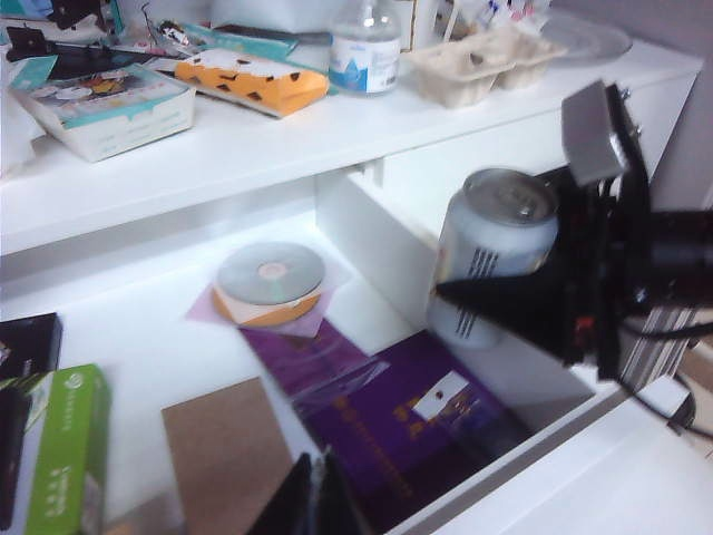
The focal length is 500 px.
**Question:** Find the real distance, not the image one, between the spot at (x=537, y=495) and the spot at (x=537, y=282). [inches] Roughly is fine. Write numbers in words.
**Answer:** Four inches

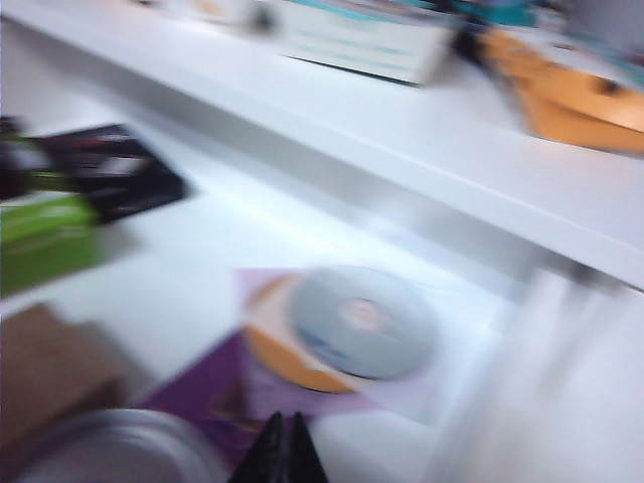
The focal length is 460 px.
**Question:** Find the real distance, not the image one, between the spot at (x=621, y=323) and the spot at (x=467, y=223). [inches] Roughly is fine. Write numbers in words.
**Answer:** Five inches

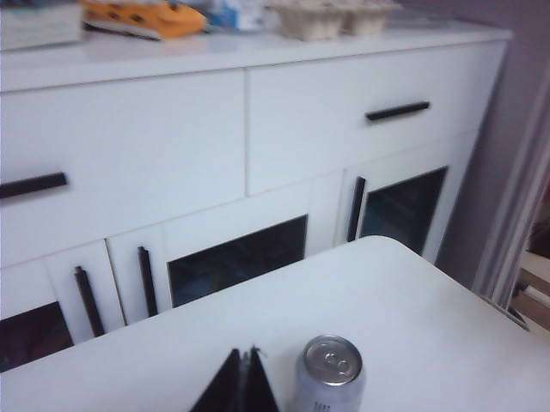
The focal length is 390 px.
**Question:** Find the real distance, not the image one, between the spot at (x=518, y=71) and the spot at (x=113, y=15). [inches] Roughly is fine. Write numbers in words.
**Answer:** Thirty inches

